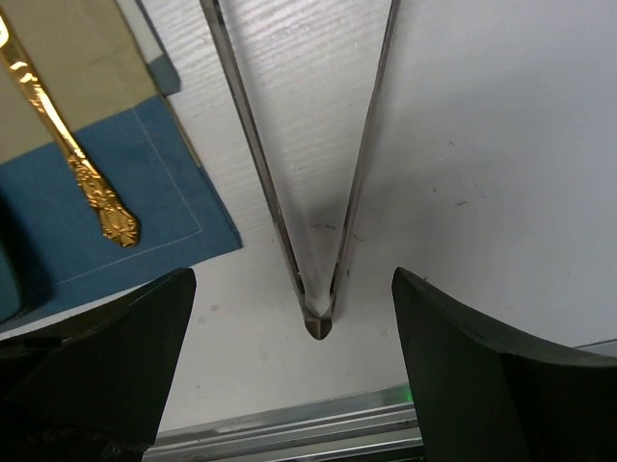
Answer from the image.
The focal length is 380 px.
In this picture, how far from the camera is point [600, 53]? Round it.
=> Maybe 19 cm.
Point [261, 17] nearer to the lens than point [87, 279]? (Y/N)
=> Y
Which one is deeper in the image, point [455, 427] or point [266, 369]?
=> Point [266, 369] sits farther back.
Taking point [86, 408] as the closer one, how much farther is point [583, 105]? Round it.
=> 12 cm behind.
